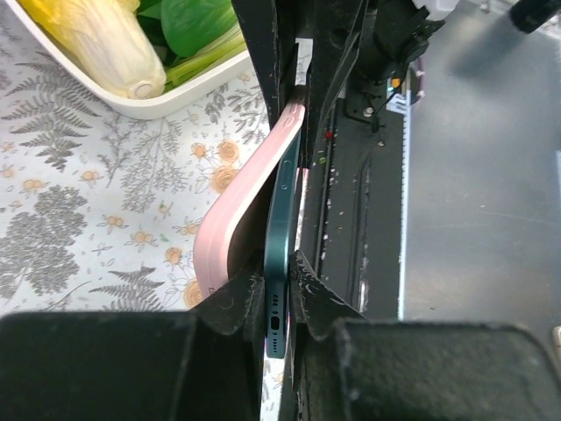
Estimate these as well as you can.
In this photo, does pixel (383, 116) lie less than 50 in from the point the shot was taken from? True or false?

True.

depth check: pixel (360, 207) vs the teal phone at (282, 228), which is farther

pixel (360, 207)

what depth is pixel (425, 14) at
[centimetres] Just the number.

40.6

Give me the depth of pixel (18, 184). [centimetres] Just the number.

37.5

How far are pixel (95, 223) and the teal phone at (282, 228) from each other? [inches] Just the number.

13.8

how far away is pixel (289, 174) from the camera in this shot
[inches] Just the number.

5.4

